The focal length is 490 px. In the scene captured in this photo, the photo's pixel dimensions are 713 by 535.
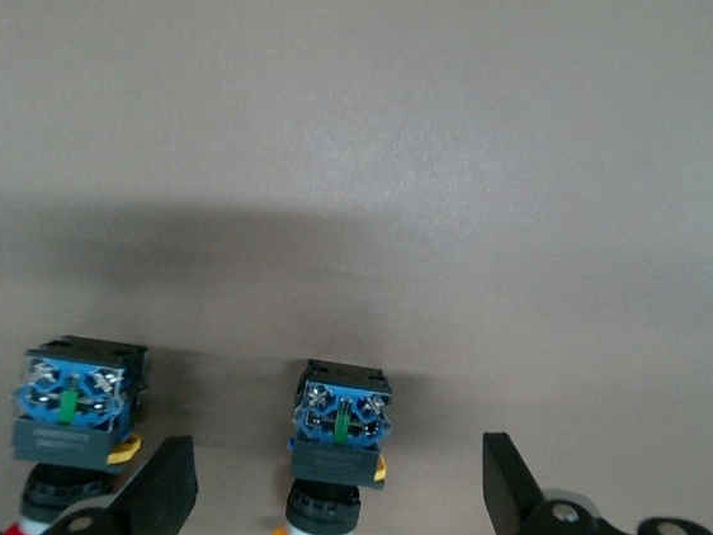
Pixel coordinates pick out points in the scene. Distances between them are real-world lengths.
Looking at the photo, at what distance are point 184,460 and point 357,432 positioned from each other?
0.217 feet

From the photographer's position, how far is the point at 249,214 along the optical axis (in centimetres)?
19.6

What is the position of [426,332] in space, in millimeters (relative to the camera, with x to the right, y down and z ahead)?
(30, 28, 208)

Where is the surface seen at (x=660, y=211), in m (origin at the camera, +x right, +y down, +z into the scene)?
(0.132, -0.025, 0.208)

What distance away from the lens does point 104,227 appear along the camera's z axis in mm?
192

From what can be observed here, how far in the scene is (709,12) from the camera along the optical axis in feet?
0.648

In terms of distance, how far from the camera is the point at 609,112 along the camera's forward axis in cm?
20.0

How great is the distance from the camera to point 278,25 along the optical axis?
18.6cm

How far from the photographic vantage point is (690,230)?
0.210 m

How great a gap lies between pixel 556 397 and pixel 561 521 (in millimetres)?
125

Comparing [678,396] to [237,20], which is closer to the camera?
[237,20]

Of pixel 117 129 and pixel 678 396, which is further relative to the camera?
pixel 678 396

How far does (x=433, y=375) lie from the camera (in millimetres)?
211

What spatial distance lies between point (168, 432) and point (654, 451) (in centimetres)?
21.9

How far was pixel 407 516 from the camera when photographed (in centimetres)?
21.9

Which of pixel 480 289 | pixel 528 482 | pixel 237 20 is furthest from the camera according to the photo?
pixel 480 289

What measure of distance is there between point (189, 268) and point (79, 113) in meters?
0.070
